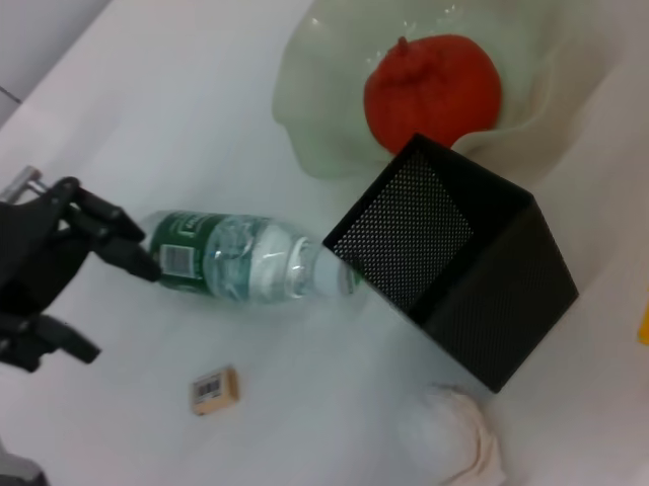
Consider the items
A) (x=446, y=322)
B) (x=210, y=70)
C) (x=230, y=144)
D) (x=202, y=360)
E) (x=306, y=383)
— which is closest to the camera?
(x=446, y=322)

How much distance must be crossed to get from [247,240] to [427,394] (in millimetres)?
148

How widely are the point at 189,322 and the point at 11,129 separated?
0.447 m

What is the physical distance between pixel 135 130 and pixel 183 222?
0.236 meters

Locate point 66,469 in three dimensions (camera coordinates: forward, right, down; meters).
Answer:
(0.457, -0.195, 0.166)

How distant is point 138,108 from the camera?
2.090 ft

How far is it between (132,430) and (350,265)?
23.2cm

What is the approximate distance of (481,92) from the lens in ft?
1.263

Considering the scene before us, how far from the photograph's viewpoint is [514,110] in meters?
0.406

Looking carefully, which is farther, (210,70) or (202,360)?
(210,70)

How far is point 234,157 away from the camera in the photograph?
0.531m

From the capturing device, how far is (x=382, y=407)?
1.184 feet

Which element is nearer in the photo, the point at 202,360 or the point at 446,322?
the point at 446,322

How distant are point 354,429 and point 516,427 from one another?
94 mm

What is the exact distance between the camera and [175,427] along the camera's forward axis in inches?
16.77

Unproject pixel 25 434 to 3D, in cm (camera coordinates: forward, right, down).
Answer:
(49.5, -24.4, 15.3)

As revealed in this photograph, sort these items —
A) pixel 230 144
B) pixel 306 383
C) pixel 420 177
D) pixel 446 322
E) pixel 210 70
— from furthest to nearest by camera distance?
pixel 210 70
pixel 230 144
pixel 306 383
pixel 420 177
pixel 446 322

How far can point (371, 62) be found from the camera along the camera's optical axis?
18.98 inches

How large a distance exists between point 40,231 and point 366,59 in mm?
274

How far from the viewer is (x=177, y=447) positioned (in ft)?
1.371

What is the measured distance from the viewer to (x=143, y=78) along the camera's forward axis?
65.7 cm

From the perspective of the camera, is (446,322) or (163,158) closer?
(446,322)

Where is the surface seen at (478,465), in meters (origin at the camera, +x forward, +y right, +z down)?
(0.322, 0.076, 0.115)
